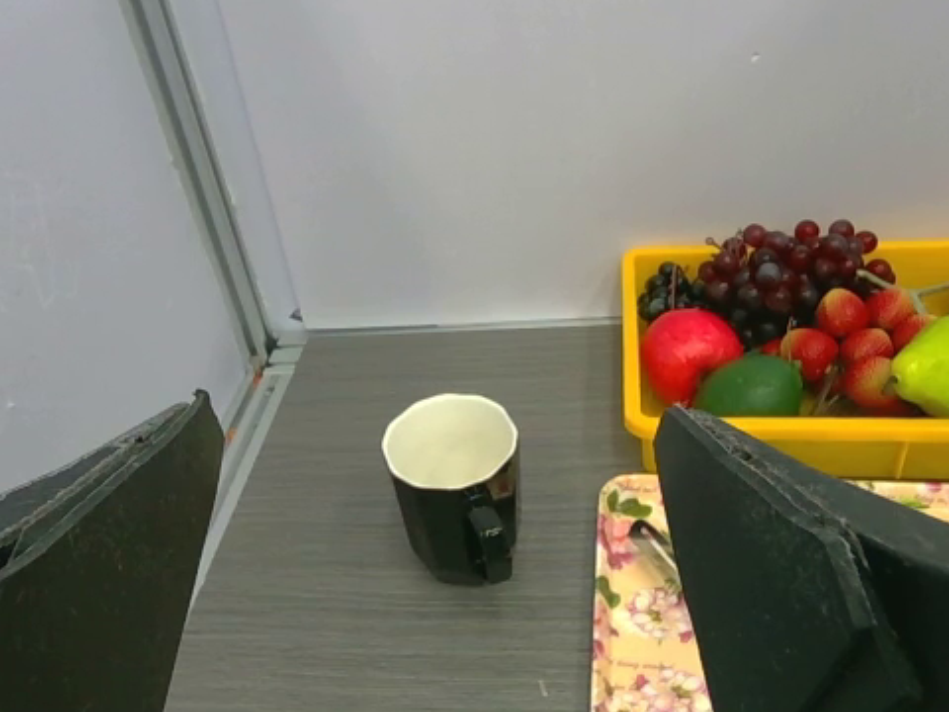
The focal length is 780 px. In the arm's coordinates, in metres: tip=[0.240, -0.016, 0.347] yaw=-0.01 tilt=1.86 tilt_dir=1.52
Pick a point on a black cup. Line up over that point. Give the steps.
Black cup: at (451, 447)
Spot straight below the gripper: below the image
Offset right in the image ≈ -0.030 m
Offset up in the image ≈ 0.278 m
Image right, in the arm's axes = (cos(yaw), sin(yaw)) = (cos(-0.01), sin(-0.01)) = (1.000, -0.010)
Image up, in the arm's axes = (-sin(yaw), cos(yaw)) = (0.010, 1.000)
Move = offset right · image right + offset up · image up = -0.030 · (1.000, -0.010) + 0.278 · (0.010, 1.000) = (-0.027, 0.278) m
Target = tip + move = (0.240, -0.016) + (-0.027, 0.278) = (0.213, 0.262) m
Length of the move = √((-0.027)² + 0.278²) = 0.279 m
Lined up before the move (within 0.02 m)? 0.279 ≥ 0.02, so no
